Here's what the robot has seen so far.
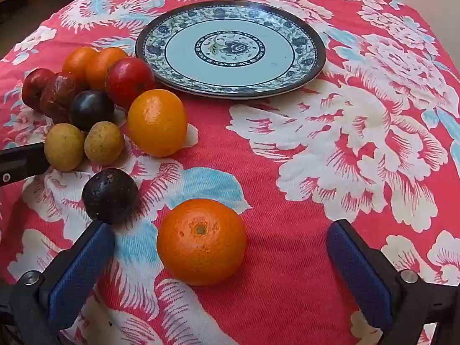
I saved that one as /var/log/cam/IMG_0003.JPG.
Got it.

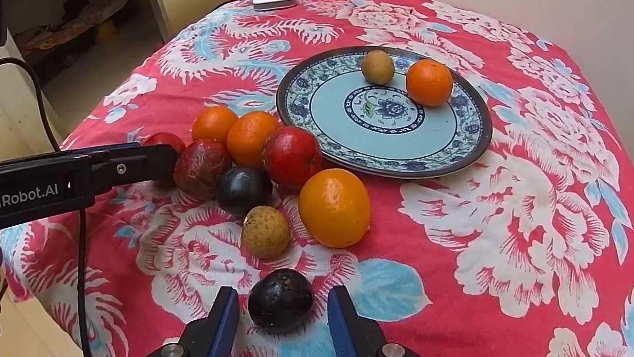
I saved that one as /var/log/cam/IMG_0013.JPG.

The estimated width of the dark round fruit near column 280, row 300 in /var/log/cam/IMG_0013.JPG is 0.028 m.
